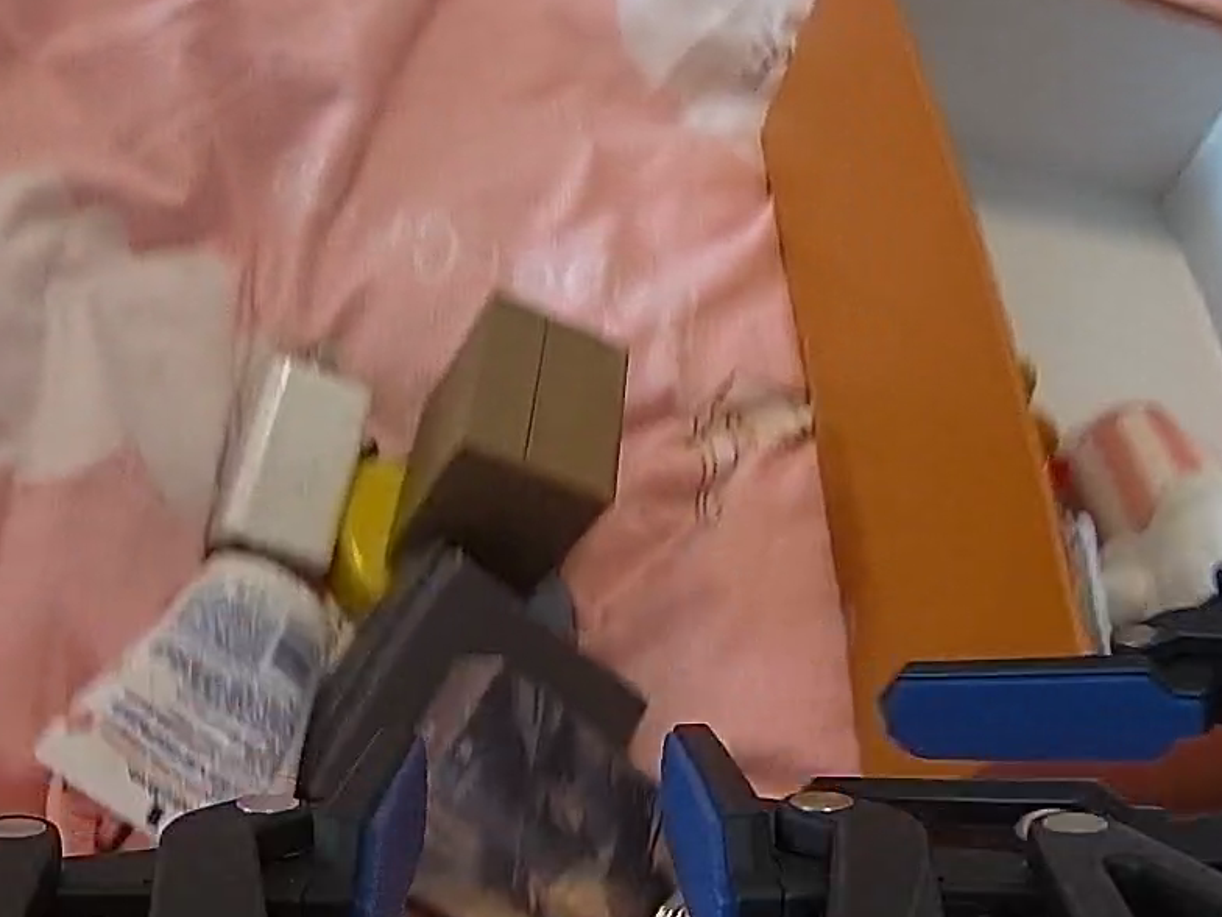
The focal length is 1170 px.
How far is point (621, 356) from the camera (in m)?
0.332
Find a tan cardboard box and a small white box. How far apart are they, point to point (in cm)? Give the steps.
Tan cardboard box: pixel (527, 437), depth ≈ 29.9 cm
Small white box: pixel (293, 468), depth ≈ 32.5 cm
Offset in the image plane ≈ 6.7 cm
Depth offset = 32.5 − 29.9 = 2.6 cm
Total distance = √(offset in the image plane² + depth offset²) = √(6.7² + 2.6²) = 7.2 cm
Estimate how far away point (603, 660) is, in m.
0.345
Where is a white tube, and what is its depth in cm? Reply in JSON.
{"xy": [223, 671], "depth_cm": 26.9}
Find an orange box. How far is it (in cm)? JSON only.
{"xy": [925, 437], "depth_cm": 31.2}
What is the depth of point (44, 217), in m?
0.321
